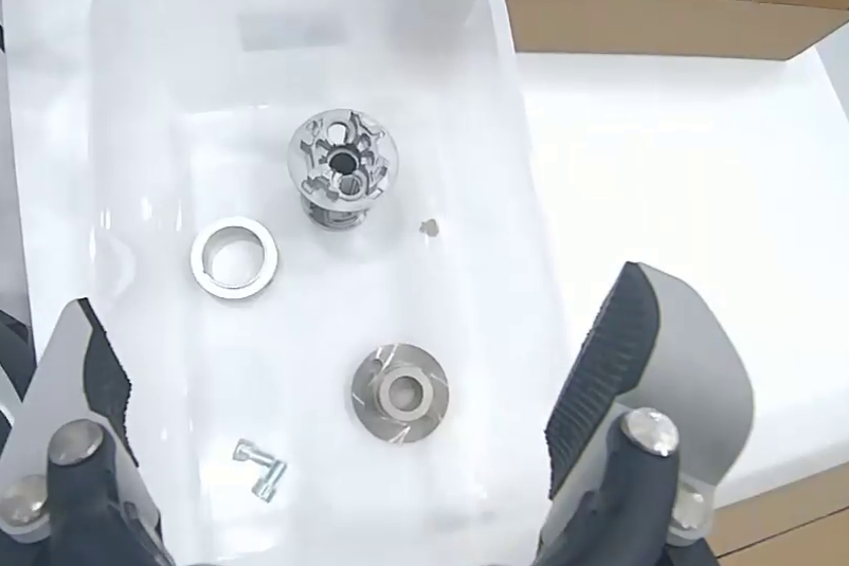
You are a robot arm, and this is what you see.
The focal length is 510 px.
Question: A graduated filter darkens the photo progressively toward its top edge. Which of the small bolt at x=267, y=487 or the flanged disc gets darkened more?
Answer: The flanged disc.

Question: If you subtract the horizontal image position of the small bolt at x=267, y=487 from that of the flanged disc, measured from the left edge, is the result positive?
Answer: Yes.

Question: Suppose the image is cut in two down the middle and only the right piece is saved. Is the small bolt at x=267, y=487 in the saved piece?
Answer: No.

